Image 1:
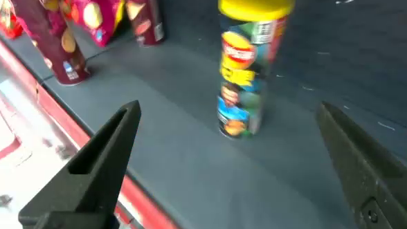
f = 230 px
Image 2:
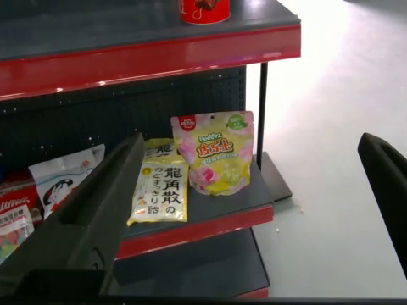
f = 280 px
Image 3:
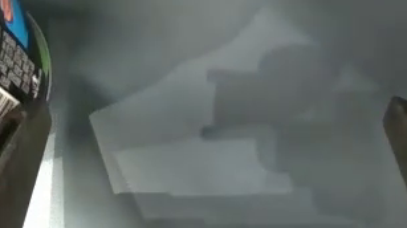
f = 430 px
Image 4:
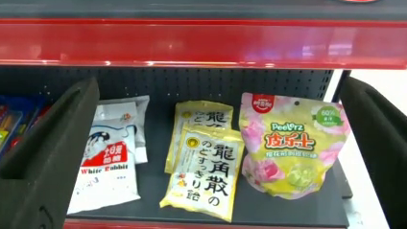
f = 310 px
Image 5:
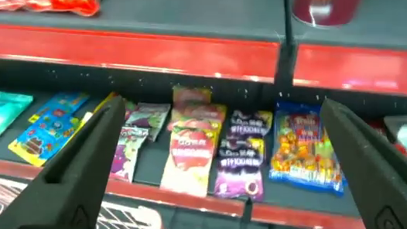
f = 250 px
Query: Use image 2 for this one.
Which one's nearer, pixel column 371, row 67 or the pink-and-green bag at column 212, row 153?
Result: the pink-and-green bag at column 212, row 153
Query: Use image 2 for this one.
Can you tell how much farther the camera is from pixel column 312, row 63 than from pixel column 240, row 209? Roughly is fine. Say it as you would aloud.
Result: one hundred fifty-two centimetres
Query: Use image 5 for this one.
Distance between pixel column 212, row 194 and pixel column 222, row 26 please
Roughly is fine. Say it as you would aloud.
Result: forty-one centimetres
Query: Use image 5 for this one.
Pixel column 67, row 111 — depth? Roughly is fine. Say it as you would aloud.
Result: seventy-seven centimetres
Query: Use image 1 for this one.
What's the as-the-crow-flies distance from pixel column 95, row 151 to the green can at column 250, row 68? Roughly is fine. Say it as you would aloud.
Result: nineteen centimetres
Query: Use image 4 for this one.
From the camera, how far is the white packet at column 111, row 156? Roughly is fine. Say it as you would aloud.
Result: sixty-two centimetres
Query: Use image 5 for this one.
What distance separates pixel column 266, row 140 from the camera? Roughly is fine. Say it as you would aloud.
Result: sixty-four centimetres
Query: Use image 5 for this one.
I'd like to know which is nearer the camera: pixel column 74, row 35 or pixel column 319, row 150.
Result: pixel column 74, row 35
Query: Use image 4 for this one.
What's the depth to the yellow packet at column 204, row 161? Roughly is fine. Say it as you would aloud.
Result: sixty-three centimetres
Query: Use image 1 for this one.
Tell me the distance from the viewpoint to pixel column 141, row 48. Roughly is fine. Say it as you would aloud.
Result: fifty-five centimetres
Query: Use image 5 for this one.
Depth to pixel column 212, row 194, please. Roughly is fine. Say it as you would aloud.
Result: fifty-seven centimetres
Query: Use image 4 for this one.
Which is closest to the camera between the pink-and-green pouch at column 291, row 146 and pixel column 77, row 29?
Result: pixel column 77, row 29
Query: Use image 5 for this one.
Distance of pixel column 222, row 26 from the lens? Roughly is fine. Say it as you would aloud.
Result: twenty-six centimetres
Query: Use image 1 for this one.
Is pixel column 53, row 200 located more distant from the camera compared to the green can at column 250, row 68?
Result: nope
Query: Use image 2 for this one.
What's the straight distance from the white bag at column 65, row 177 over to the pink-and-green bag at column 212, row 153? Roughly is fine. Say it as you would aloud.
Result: thirty-six centimetres
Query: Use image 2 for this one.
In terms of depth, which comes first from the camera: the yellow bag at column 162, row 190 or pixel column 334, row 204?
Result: the yellow bag at column 162, row 190
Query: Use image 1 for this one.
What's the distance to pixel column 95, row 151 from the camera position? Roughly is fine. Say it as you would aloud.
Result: nine centimetres
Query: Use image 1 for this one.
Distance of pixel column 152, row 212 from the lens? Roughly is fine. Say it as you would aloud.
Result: twenty-nine centimetres
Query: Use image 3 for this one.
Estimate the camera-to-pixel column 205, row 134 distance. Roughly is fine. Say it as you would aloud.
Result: fifteen centimetres
